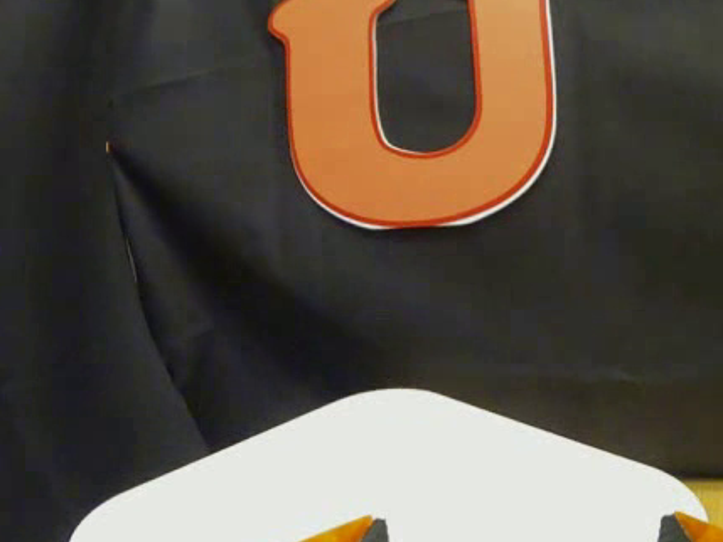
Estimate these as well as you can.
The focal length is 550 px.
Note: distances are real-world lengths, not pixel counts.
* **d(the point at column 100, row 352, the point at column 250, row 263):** 236mm
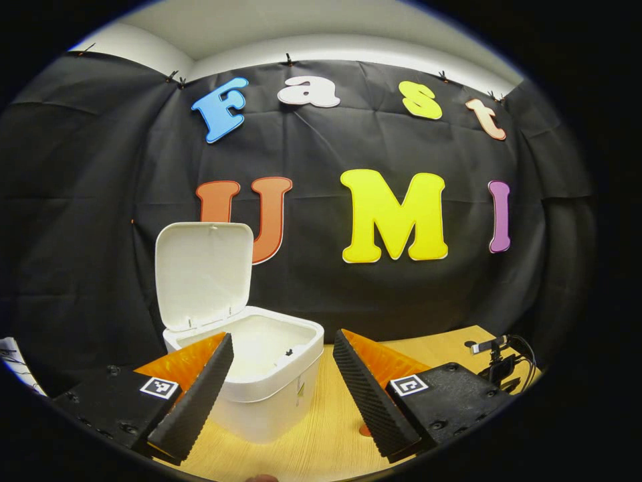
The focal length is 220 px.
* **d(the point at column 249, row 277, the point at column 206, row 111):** 690mm
